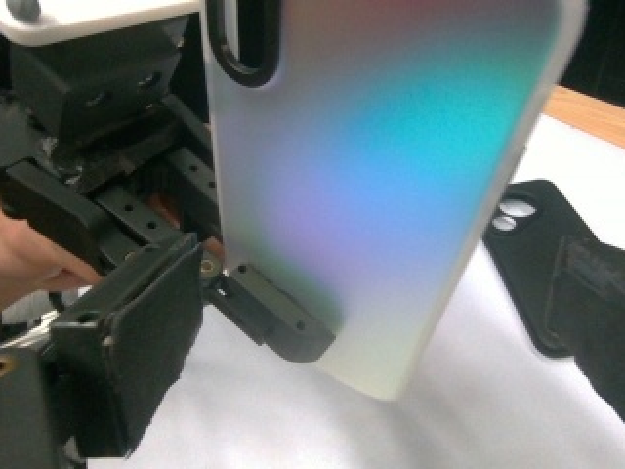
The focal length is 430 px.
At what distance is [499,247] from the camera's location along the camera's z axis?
31.5cm

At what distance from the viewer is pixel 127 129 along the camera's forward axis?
0.162 metres

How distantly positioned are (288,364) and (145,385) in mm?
217

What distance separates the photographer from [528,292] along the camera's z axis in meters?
0.282

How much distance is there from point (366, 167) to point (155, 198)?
12.0 cm

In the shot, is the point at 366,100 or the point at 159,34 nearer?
the point at 366,100

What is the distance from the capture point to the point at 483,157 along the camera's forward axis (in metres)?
0.070

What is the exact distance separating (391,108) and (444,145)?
0.45 inches

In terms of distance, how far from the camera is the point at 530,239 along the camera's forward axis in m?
0.315

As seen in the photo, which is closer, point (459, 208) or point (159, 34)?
point (459, 208)

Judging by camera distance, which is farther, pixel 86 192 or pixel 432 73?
pixel 86 192

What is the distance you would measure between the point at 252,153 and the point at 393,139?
0.118ft

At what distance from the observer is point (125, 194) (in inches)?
5.89

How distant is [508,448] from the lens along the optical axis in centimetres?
22.4

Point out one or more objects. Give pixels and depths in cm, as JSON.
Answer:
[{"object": "pale phone case", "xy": [377, 184], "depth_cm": 8.5}, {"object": "black phone case", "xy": [522, 255], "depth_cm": 30.5}]

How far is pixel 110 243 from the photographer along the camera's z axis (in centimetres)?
13.0

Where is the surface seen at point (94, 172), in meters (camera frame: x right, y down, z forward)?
(-0.071, -0.020, 0.142)

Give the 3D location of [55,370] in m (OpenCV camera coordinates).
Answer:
(-0.044, 0.023, 0.075)
